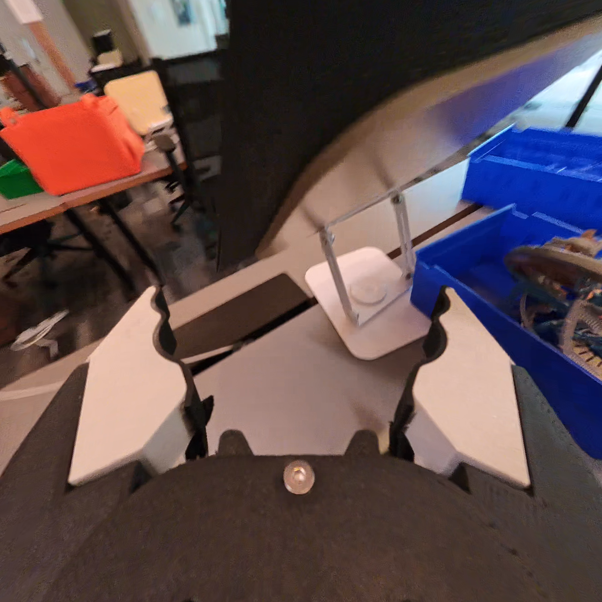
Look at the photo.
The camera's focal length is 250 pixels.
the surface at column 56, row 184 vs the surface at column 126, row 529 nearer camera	surface at column 126, row 529
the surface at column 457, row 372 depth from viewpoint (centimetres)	7.5
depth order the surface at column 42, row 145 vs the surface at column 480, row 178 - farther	surface at column 42, row 145
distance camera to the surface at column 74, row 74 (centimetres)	489.1
